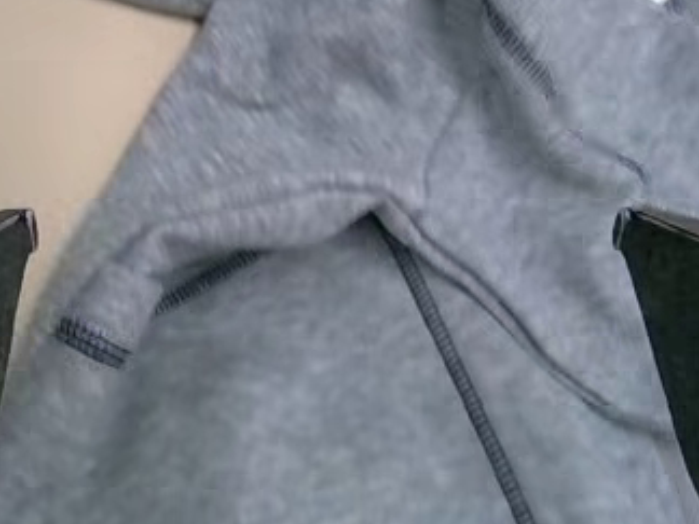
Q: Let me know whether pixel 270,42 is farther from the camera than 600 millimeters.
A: No
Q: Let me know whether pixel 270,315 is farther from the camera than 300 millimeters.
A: No
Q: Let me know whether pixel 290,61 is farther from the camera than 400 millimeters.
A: No
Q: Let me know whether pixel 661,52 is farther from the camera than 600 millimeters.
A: No
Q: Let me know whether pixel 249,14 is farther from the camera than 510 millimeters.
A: No
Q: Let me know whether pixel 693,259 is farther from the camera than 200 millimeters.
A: No
